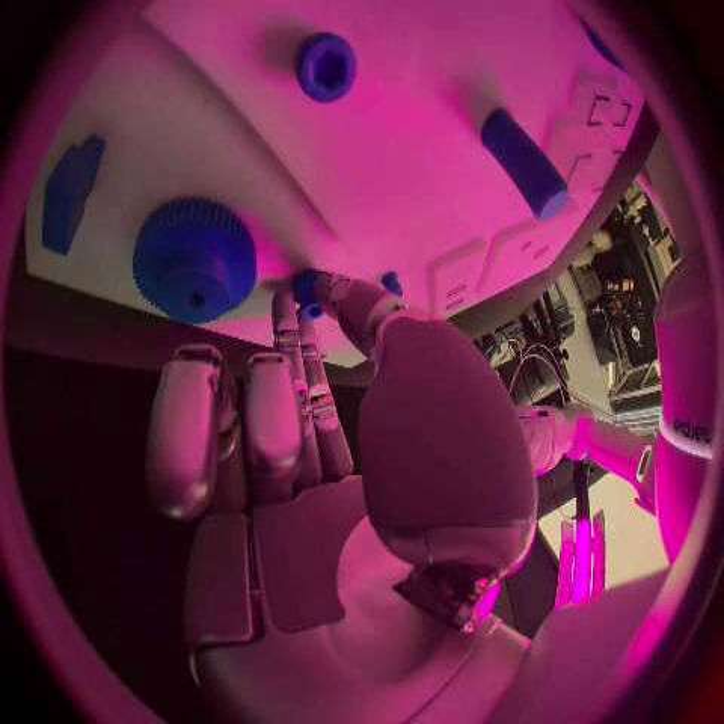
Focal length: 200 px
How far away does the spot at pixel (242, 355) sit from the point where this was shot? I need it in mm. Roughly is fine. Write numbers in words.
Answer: One hundred eighty-six millimetres.
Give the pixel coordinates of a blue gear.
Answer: (192, 258)
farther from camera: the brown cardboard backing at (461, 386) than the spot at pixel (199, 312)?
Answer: No brown cardboard backing in view.
